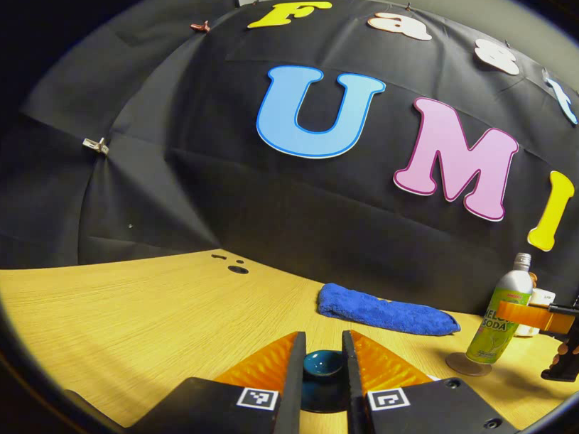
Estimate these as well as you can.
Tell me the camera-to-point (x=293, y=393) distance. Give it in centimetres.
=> 6.5
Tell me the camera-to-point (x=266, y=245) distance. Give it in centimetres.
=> 63.9
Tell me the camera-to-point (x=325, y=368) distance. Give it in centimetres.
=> 10.0
